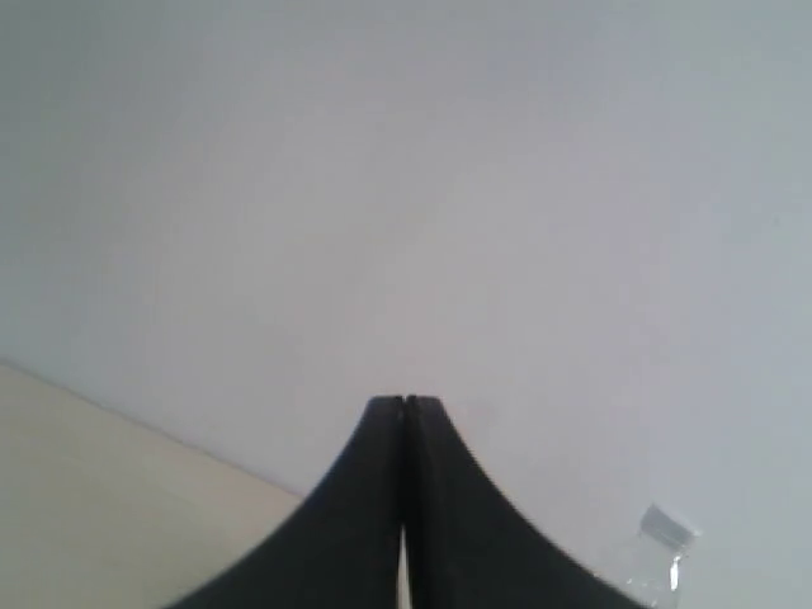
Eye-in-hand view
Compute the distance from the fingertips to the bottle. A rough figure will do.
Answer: 45 centimeters.
